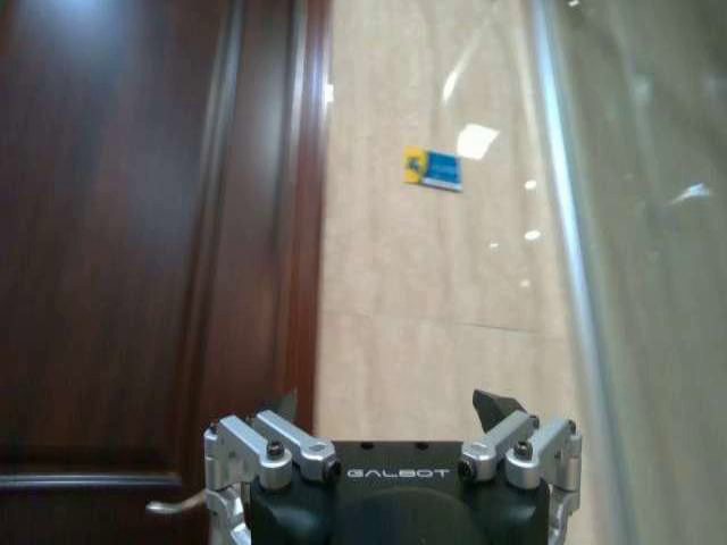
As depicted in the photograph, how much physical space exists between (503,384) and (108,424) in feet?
2.137

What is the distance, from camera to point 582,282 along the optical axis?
0.717m

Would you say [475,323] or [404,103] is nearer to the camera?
[475,323]

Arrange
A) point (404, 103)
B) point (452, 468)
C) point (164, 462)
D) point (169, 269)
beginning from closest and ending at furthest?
point (452, 468), point (164, 462), point (169, 269), point (404, 103)

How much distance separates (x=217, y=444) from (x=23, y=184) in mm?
739

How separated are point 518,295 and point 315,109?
468mm

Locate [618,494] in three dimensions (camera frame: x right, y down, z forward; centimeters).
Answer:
(42.0, 27.0, 60.0)

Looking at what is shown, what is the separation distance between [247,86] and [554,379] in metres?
0.766

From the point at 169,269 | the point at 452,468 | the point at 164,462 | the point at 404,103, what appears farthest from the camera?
the point at 404,103

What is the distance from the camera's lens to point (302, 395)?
1.784 ft

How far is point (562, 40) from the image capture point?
0.860m

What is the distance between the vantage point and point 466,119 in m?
0.791

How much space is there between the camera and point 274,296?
68.5 centimetres

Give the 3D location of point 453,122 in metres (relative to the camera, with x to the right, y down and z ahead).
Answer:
(0.190, -0.247, 0.780)

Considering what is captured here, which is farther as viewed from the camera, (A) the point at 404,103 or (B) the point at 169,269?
(A) the point at 404,103

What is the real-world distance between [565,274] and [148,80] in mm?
897

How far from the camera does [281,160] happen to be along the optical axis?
29.96 inches

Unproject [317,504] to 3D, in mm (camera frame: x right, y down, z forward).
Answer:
(-14, 52, 111)

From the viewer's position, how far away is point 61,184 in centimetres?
65.0

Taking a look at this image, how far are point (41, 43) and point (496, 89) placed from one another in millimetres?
934

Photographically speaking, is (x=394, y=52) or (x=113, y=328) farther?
(x=394, y=52)

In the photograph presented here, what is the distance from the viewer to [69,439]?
555 mm

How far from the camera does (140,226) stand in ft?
2.182
